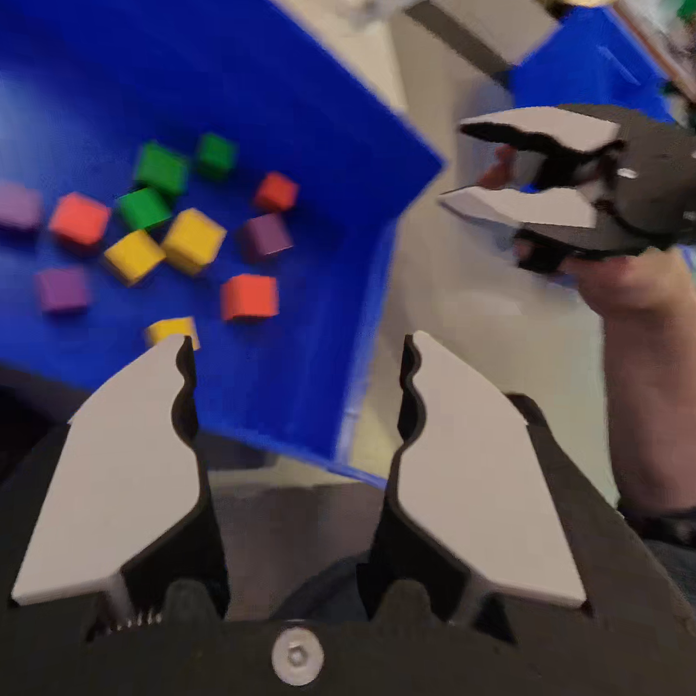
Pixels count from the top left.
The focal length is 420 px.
Comparing the point at (585, 112) and the point at (222, 93), the more distant object is the point at (585, 112).
The offset in depth of the point at (669, 318) relative to the point at (179, 85) is 101 mm.
In the real scene, the point at (585, 112) and the point at (222, 93) are separated by 233 mm, point to point.
The difference in camera distance, the point at (219, 450) minus the point at (686, 640), is 201 mm.
In the real scene, the point at (669, 318) and the point at (179, 85) are separated by 383 mm, point to point.
The distance from the camera to the point at (291, 102) comes out to 257 mm.
